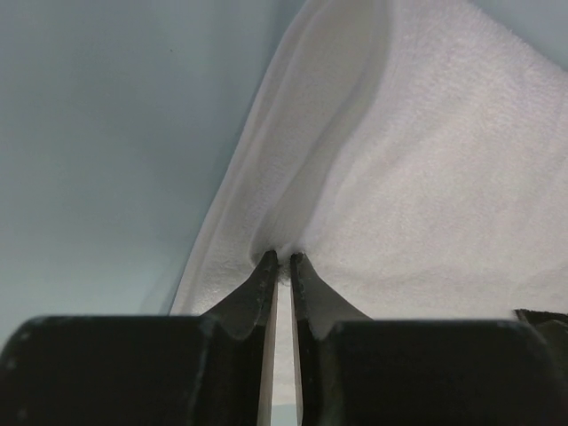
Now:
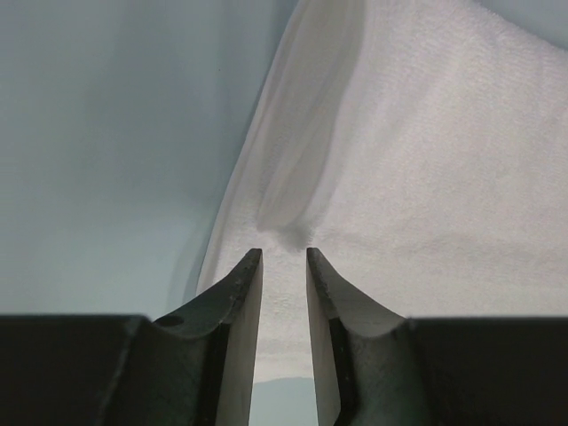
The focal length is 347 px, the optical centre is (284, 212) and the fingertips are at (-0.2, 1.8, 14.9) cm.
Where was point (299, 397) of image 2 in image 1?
out of view
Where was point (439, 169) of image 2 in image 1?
[438, 204]
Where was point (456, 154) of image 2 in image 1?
[458, 189]
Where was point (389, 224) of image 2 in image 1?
[378, 257]
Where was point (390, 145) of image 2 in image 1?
[387, 179]
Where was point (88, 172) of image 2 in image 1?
out of view
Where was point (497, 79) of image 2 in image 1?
[517, 119]
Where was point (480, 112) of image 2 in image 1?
[492, 151]
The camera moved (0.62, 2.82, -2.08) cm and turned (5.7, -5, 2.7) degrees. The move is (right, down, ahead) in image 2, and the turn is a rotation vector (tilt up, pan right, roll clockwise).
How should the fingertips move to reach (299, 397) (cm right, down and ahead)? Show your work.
Same point in image 1: out of view, so can't triangulate
Depth by eye ≈ 22.8 cm
Right of the camera = (x − centre x) × depth / focal length = (299 − 284) × 22.8 / 347 = 1.0 cm
Down from the camera = (y − centre y) × depth / focal length = (397 − 212) × 22.8 / 347 = 12.2 cm
From the fingertips = (right, down, depth) − fingertips = (1.0, 12.2, 22.8) − (-0.2, 1.8, 14.9) = (1.2, 10.4, 7.9) cm
Between the fingers? no
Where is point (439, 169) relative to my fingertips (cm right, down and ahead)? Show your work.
Same point in image 1: (438, 204)
Lens distortion: small
Without the rotation = (438, 204) rotated by (-5.7, 5, -2.7) degrees = (476, 231)
Parallax in y = 231 − 169 = 62 px
Pixels from centre = 231 − 212 = 19 px
Depth = (focal length × move down − pixels from centre × move ahead) / parallax = (347 × 2.82 − 19 × (-2.08)) / 62 = (978.54 − (-39.52)) / 62 = 1018.06 / 62 = 16.4 cm
Right of the camera = (x − centre x) × depth / focal length = (439 − 284) × 16.4 / 347 = 7.3 cm
Down from the camera = (y − centre y) × depth / focal length = (169 − 212) × 16.4 / 347 = -2.0 cm
From the fingertips = (right, down, depth) − fingertips = (7.3, -2.0, 16.4) − (-0.2, 1.8, 14.9) = (7.5, -3.8, 1.5) cm
Between the fingers? no
